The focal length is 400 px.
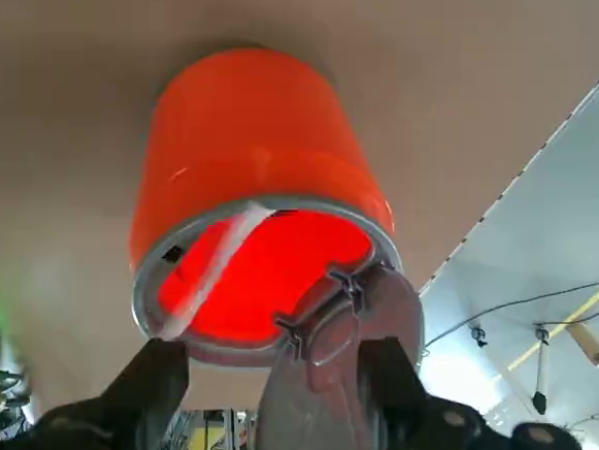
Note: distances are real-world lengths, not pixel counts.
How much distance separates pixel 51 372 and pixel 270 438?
1.661 ft

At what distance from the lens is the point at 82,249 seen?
0.458 metres

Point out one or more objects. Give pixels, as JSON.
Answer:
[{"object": "tissue", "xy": [212, 268]}]

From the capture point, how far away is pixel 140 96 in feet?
1.164

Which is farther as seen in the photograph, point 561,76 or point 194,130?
point 561,76

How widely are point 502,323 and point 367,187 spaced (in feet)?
7.727

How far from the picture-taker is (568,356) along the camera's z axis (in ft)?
8.613

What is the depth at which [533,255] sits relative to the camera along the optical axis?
188.3cm

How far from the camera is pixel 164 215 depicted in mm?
214

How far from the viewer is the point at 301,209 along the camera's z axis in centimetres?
20.3

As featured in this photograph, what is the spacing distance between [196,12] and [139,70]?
2.76 inches

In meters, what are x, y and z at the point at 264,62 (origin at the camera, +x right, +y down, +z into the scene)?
(-0.027, -0.127, 0.310)

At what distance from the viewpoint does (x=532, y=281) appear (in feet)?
6.614

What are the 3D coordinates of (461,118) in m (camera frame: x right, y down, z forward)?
(0.171, -0.113, 0.419)

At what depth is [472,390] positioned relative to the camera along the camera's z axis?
107.69 inches

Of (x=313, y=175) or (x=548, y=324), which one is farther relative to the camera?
(x=548, y=324)

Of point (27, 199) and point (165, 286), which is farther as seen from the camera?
point (27, 199)

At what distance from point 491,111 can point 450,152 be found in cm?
5.8
